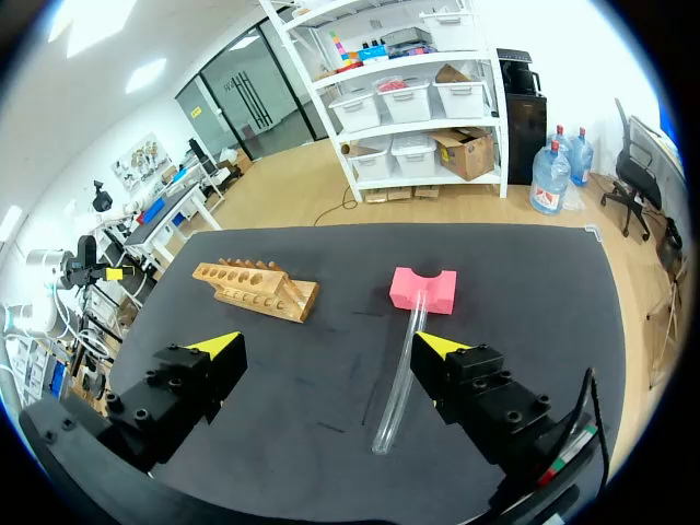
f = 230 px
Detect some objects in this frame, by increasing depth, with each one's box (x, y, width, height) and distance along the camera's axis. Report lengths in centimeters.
pink foam block: [389, 267, 67, 48]; 25.0 cm
wooden test tube rack: [192, 259, 127, 64]; 30.0 cm
white plastic bin: [433, 81, 55, 37]; 92.0 cm
white plastic bin: [377, 79, 54, 45]; 107.3 cm
white metal shelf: [337, 104, 164, 38]; 108.5 cm
cardboard box: [430, 128, 64, 52]; 113.1 cm
white plastic bin: [328, 89, 53, 42]; 122.0 cm
white plastic bin: [392, 133, 44, 45]; 133.3 cm
white metal shelf: [357, 165, 144, 25]; 138.3 cm
white plastic bin: [350, 136, 45, 44]; 152.9 cm
cardboard box: [415, 185, 25, 13]; 153.1 cm
cardboard box: [388, 187, 24, 14]; 167.4 cm
cardboard box: [363, 188, 25, 15]; 177.2 cm

